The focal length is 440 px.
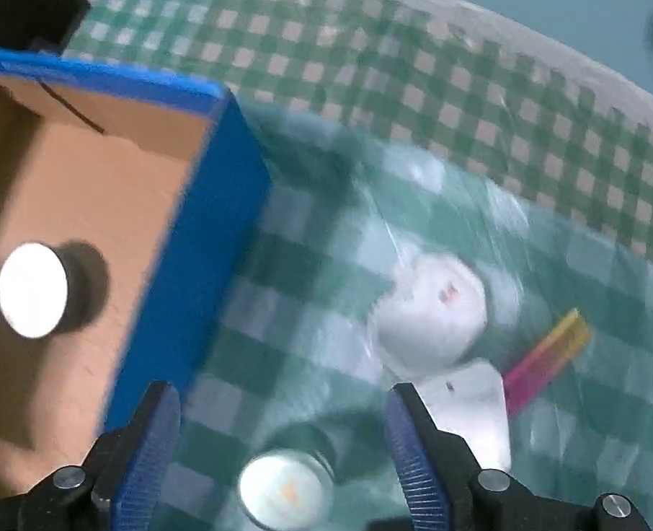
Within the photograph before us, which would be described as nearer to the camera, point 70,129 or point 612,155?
point 70,129

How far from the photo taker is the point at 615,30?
473 millimetres

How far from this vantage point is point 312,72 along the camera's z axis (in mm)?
631

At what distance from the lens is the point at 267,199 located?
258mm

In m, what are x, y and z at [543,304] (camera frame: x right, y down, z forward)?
(0.131, 0.022, 0.245)

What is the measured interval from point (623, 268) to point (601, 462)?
125 mm

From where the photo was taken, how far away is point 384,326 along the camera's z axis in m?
0.227

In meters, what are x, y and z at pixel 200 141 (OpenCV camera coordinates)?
(-0.063, -0.063, 0.214)

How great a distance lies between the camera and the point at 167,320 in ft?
0.564

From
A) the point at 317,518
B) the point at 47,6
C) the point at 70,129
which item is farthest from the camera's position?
the point at 47,6

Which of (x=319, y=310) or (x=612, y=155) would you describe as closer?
(x=319, y=310)

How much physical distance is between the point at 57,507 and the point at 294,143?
23.5cm

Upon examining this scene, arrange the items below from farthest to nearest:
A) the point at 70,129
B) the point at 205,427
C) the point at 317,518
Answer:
the point at 70,129 > the point at 205,427 > the point at 317,518

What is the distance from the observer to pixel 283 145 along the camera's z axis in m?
0.261

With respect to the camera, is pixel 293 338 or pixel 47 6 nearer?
pixel 293 338

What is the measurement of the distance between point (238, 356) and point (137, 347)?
3.98 inches

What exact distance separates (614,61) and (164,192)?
2.200 ft

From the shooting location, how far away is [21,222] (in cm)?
26.2

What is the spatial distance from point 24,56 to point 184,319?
15.1 centimetres

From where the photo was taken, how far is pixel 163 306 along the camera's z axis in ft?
0.530

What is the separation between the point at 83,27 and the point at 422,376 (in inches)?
32.40

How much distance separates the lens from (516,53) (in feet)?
1.973

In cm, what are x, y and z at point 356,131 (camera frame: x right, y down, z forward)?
(1.9, -8.0, 26.1)
